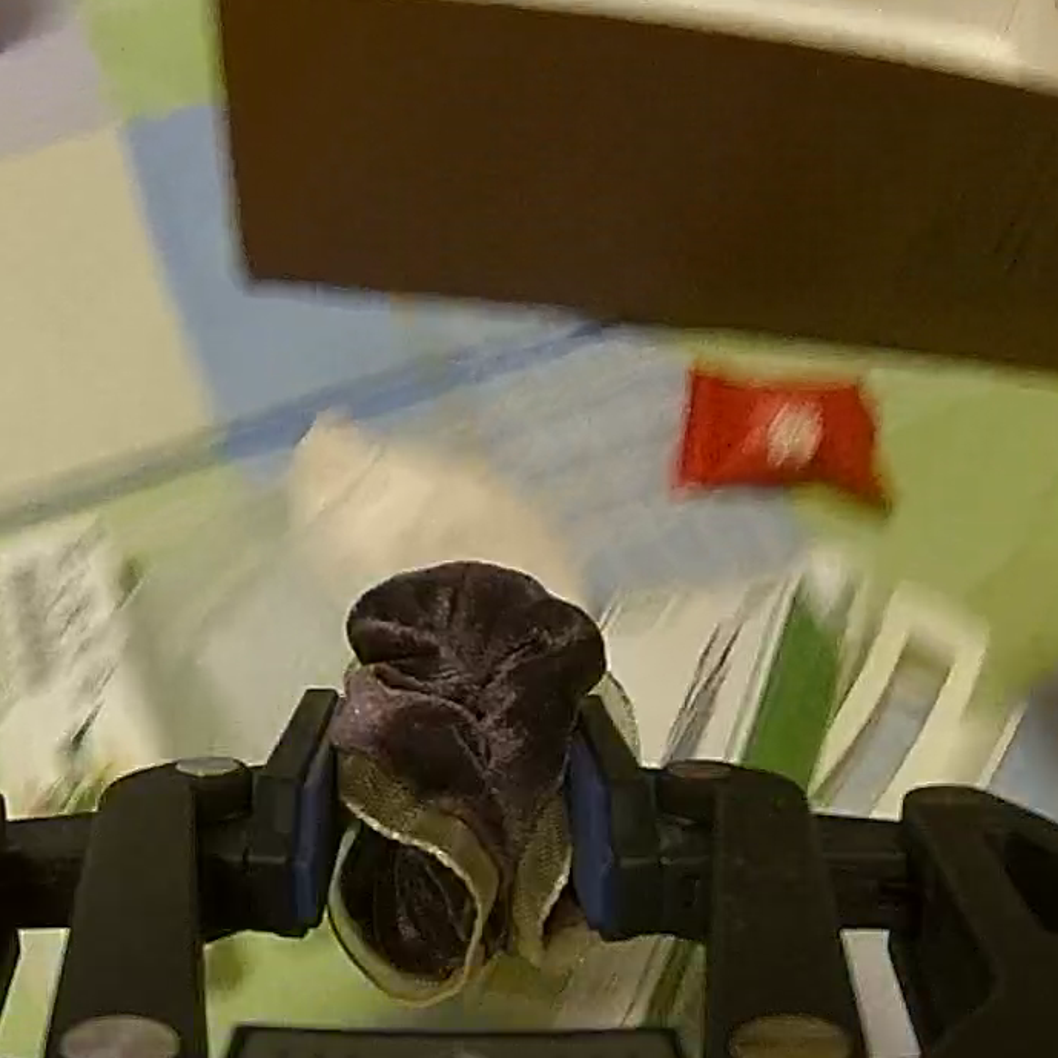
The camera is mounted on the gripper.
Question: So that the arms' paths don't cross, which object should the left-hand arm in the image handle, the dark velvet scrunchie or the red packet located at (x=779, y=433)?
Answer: the dark velvet scrunchie

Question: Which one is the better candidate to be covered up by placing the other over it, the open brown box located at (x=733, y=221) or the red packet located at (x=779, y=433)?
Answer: the red packet

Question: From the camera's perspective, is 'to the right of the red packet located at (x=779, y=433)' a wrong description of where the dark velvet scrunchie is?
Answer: yes

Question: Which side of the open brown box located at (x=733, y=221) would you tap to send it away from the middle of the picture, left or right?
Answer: left

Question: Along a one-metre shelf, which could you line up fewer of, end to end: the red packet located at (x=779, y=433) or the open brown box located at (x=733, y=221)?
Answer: the open brown box

